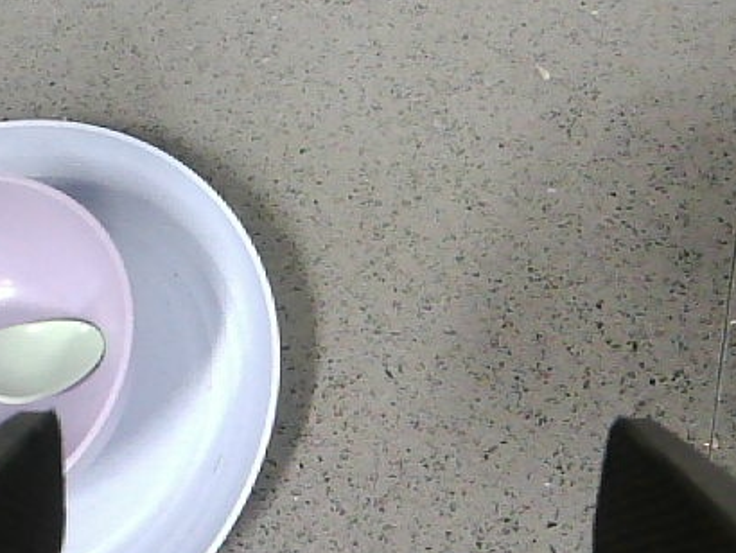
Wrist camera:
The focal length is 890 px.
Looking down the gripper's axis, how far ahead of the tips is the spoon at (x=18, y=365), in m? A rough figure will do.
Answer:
0.20
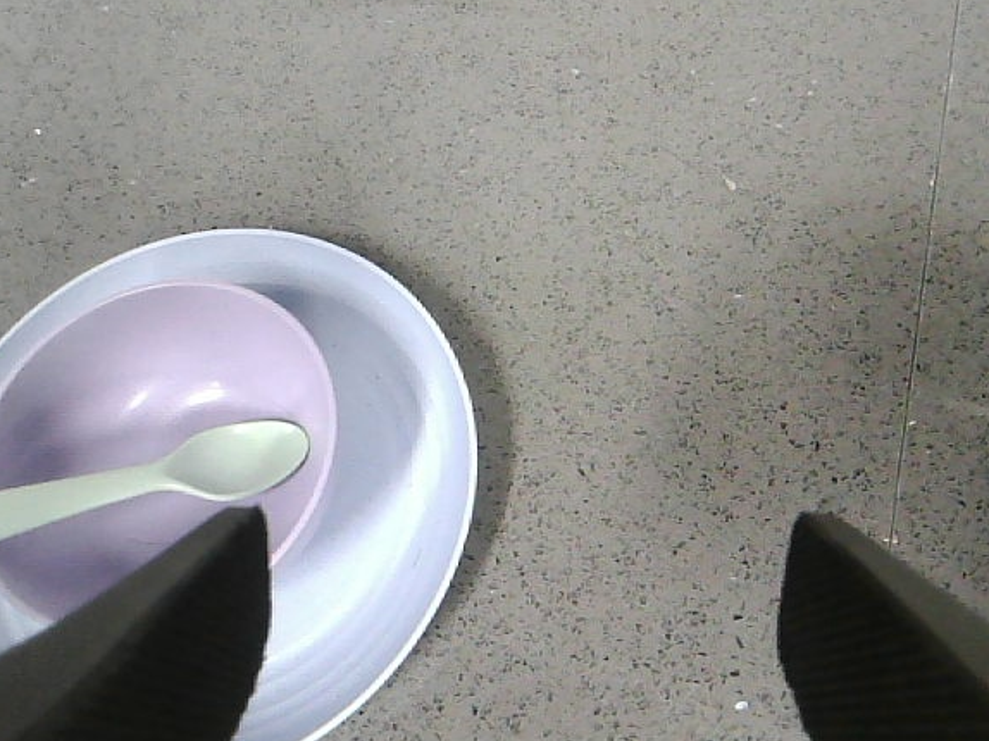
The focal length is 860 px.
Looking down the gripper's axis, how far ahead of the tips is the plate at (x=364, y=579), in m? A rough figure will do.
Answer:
0.18
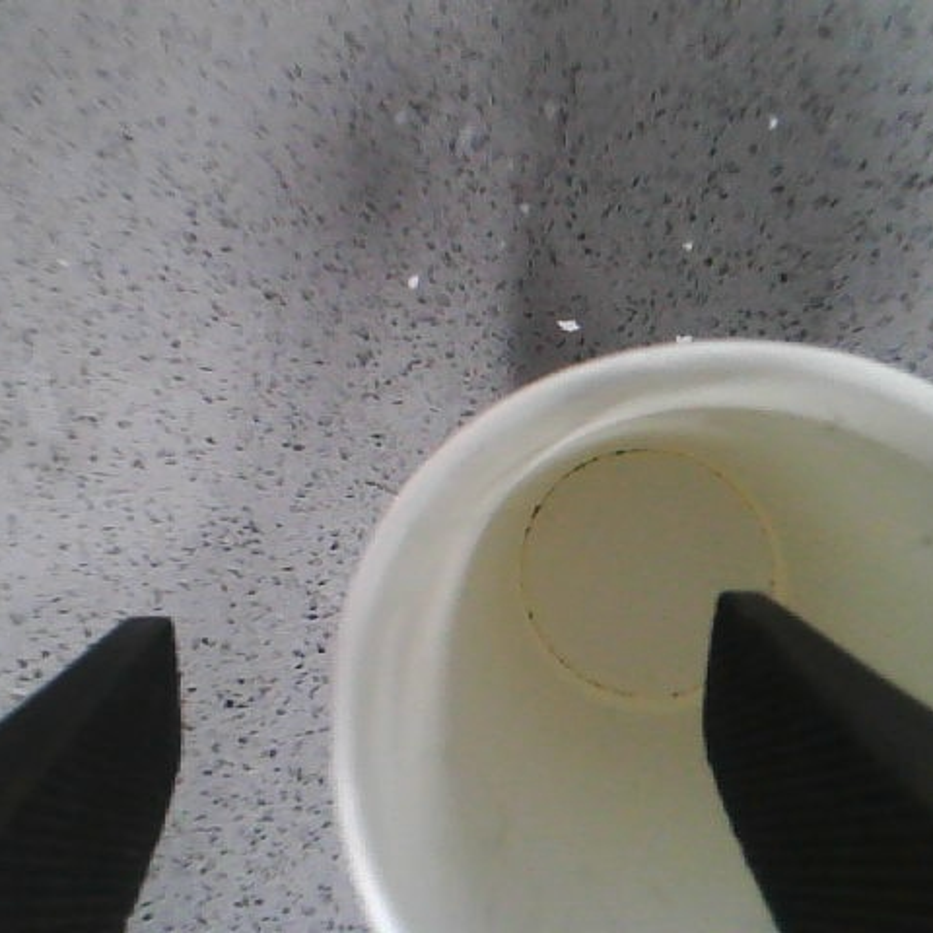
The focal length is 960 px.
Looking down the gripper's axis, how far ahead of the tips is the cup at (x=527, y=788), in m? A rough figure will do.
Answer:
0.03
